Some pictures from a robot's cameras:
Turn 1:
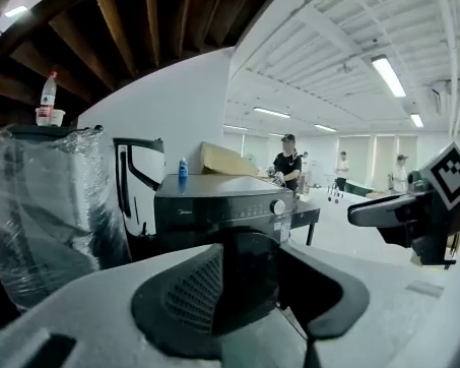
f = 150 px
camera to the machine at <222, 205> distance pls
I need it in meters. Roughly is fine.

approximately 0.6 m

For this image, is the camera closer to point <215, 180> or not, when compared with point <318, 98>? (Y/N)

Y

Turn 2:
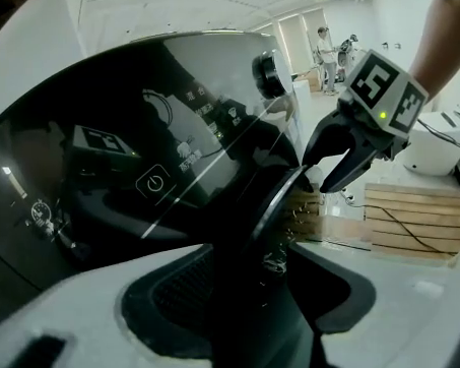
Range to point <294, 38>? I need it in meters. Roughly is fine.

approximately 3.4 m

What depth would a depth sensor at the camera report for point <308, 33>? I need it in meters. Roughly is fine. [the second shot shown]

approximately 3.0 m

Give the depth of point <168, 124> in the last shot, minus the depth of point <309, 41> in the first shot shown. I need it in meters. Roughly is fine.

-1.3 m

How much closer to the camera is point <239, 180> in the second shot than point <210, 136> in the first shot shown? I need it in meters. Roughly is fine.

1.8 m

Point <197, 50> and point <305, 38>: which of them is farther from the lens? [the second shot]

point <305, 38>

